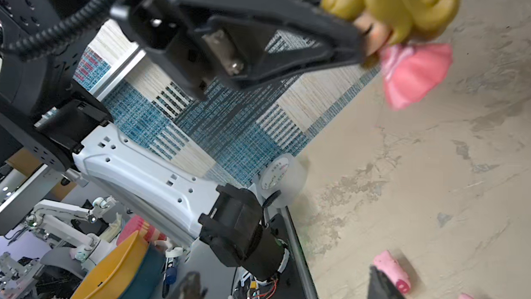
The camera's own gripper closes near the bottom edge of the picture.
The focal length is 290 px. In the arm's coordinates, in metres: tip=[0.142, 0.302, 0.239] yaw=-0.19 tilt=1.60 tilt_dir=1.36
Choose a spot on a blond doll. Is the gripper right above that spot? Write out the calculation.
Blond doll: pixel (390, 4)
Going straight down, the gripper lands: below the image
Gap right in the image: about 0.080 m
Gap up in the image: about 0.044 m
Image right, in the arm's axes = (cos(yaw), sin(yaw)) = (cos(-0.19), sin(-0.19)) = (0.982, -0.189)
Image up, in the arm's axes = (-sin(yaw), cos(yaw)) = (0.189, 0.982)
Move = gap right * image right + gap up * image up = 0.080 * (0.982, -0.189) + 0.044 * (0.189, 0.982) = (0.087, 0.028) m
New position = tip + move = (0.142, 0.302) + (0.087, 0.028) = (0.229, 0.330) m
Length of the move = sqrt(0.087^2 + 0.028^2) = 0.091 m
Lined up (within 0.02 m)? 0.091 >= 0.02, so no
